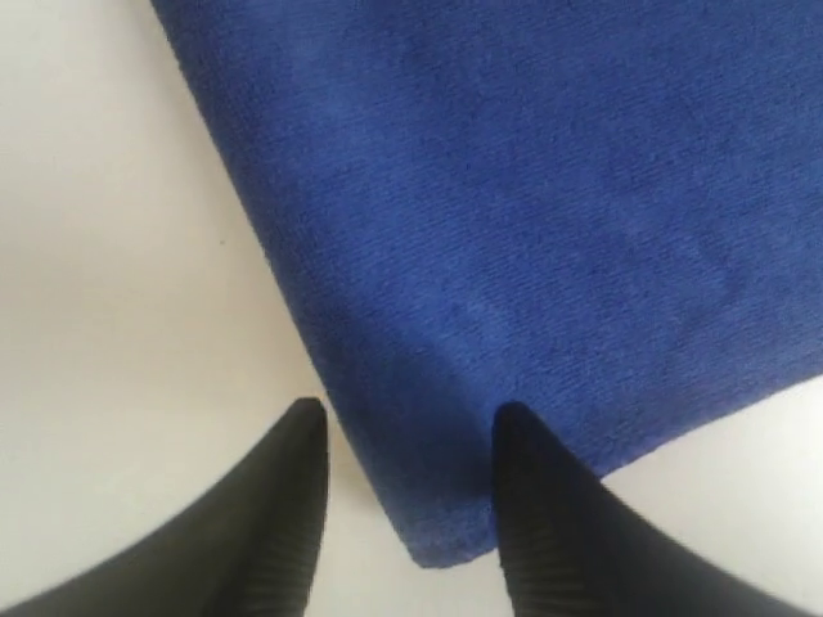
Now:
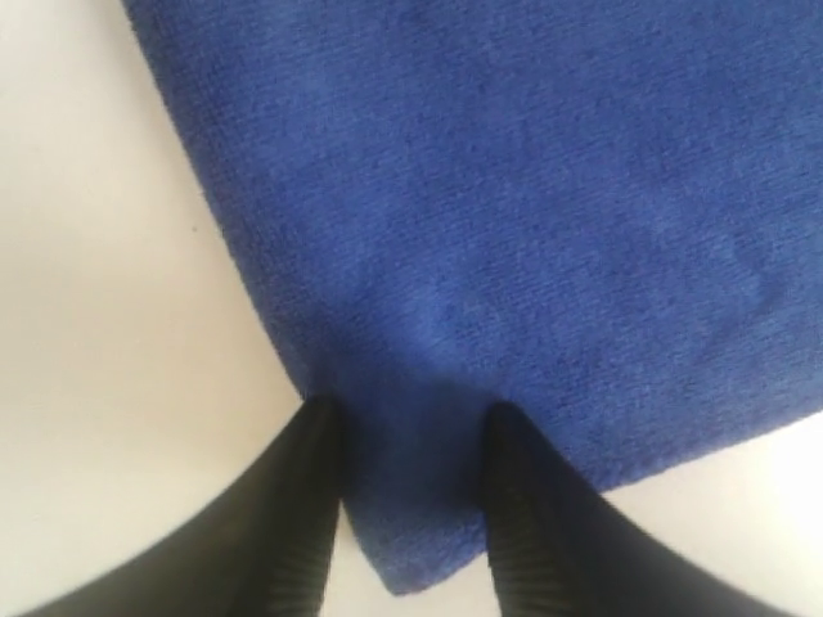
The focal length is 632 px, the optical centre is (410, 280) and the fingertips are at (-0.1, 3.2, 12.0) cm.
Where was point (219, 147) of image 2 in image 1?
[254, 162]
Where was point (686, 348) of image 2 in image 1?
[662, 336]
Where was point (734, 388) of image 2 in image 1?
[707, 370]
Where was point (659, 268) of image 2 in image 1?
[633, 266]
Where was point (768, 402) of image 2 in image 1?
[738, 382]
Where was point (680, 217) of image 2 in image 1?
[650, 222]
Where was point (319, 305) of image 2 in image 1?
[342, 300]
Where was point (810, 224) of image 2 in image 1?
[765, 224]
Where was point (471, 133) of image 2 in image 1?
[465, 153]
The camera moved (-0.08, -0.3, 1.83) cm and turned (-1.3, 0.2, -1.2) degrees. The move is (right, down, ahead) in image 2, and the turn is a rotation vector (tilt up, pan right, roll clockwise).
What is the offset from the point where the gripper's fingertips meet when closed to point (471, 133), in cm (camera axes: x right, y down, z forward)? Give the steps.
Same point in image 1: (465, 153)
Lens distortion: small
Corrected for the turn = (465, 153) rotated by (1.3, -0.2, 1.2) degrees = (466, 139)
Parallax in y = 139 − 133 = 6 px, too small to triangulate
Estimated depth ≈ 11.2 cm
Right of the camera = (x − centre x) × depth ÷ focal length = (471 − 410) × 11.2 ÷ 632 = 1.1 cm
Down from the camera = (y − centre y) × depth ÷ focal length = (133 − 280) × 11.2 ÷ 632 = -2.6 cm
From the fingertips = (right, down, depth) − fingertips = (1.1, -2.6, 11.2) − (-0.1, 3.2, 12.0) = (1.2, -5.8, -0.8) cm
Between the fingers? no
